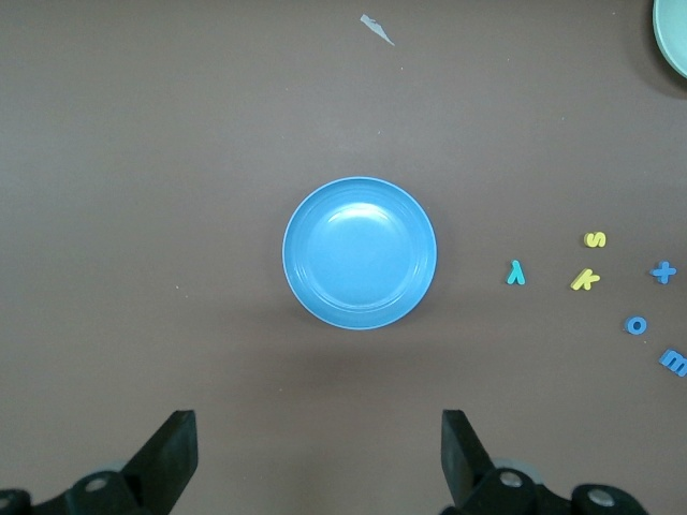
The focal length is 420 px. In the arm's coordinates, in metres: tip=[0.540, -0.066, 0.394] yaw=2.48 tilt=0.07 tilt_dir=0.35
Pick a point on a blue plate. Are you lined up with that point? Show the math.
Blue plate: pixel (360, 254)
Where the gripper would land: (350, 264)
Gap right in the image ~ 0.013 m
Gap up in the image ~ 0.013 m
Image right, in the arm's axes = (cos(yaw), sin(yaw)) = (cos(2.48), sin(2.48)) = (-0.789, 0.614)
Image up, in the arm's axes = (-sin(yaw), cos(yaw)) = (-0.614, -0.789)
Move = gap right * image right + gap up * image up = 0.013 * (-0.789, 0.614) + 0.013 * (-0.614, -0.789) = (-0.018, -0.002) m
Target = tip + move = (0.540, -0.066) + (-0.018, -0.002) = (0.522, -0.068) m
Distance to move = sqrt((-0.018)**2 + (-0.002)**2) = 0.018 m
Lined up (within 0.02 m)? 0.018 < 0.02, so yes
